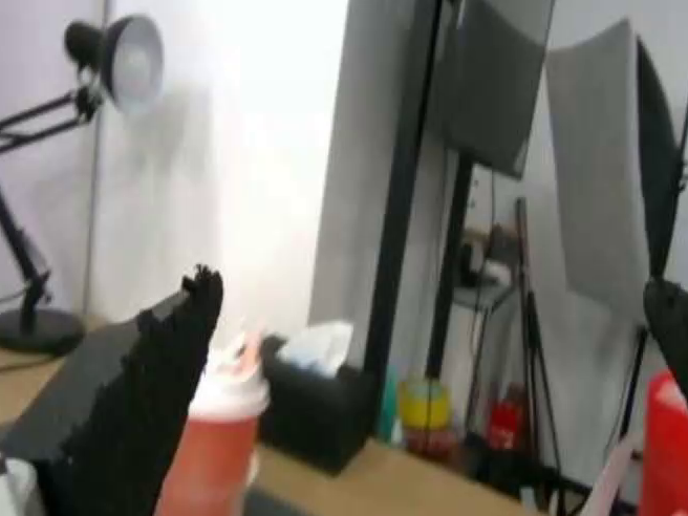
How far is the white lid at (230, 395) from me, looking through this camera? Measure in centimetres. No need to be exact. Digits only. 40
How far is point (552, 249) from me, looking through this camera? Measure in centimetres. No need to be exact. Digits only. 280
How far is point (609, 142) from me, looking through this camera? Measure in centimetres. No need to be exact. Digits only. 150
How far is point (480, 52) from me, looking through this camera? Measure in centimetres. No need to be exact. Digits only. 82
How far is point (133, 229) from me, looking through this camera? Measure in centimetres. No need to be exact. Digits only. 110
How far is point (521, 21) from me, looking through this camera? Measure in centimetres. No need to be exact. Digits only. 112
